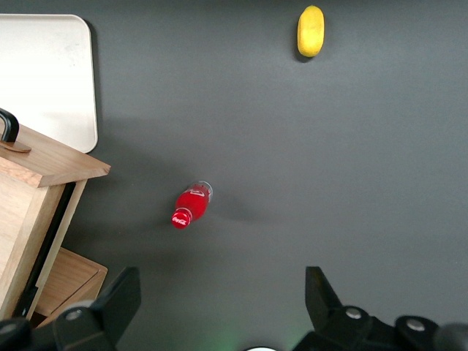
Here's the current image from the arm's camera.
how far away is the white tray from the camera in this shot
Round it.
58 centimetres

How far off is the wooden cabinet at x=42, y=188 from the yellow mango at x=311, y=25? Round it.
50 centimetres

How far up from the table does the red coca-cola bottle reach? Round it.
19 centimetres

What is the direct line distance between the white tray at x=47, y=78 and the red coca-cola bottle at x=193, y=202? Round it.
42 centimetres

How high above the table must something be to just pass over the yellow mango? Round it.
5 centimetres

